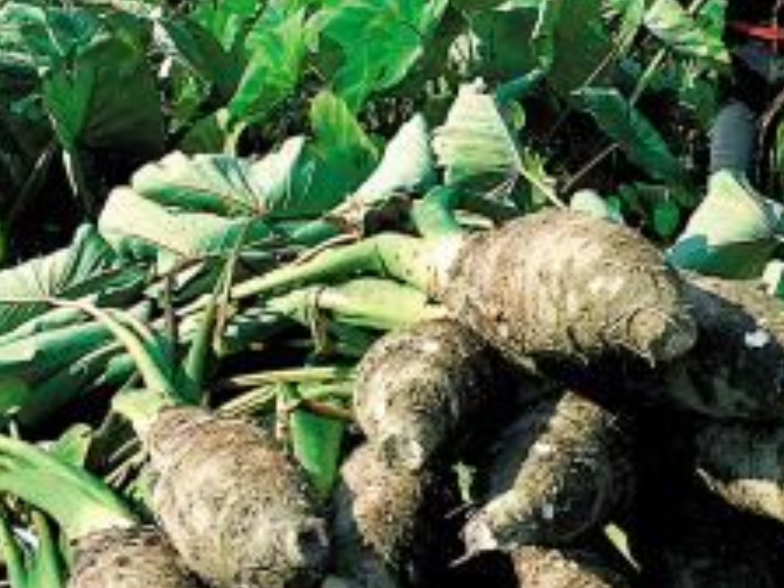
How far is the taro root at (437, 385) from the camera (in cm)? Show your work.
Endpoints: (471, 330), (368, 443)
Real size ≈ 18.6 cm
Size in the image = sqrt((471 - 368)^2 + (443 - 330)^2) = 153 px
Focal length ≈ 1650 px
Distance from the camera = focal length * real size / size in the image = 1650 * 18.6 / 153 = 200.6 cm
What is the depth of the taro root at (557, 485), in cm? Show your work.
Endpoints: (483, 474), (632, 474)
Real size ≈ 17.7 cm
Size in the image = 632 - 483 = 149 px
Distance from the camera = focal length * real size / size in the image = 1650 * 17.7 / 149 = 196.0 cm
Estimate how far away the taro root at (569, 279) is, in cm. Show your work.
Endpoints: (439, 292), (683, 285)
Real size ≈ 29.3 cm
Size in the image = sqrt((683 - 439)^2 + (292 - 285)^2) = 244 px
Distance from the camera = focal length * real size / size in the image = 1650 * 29.3 / 244 = 198.1 cm
